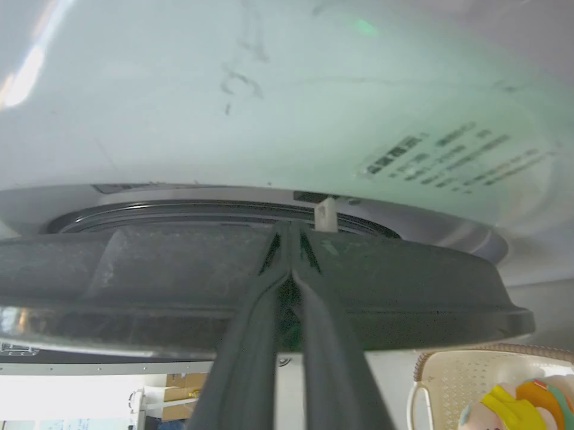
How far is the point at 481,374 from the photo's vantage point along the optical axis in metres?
0.438

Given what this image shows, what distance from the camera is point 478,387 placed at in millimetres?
437

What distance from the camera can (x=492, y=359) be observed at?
16.86 inches

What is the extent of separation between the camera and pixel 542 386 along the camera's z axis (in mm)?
393
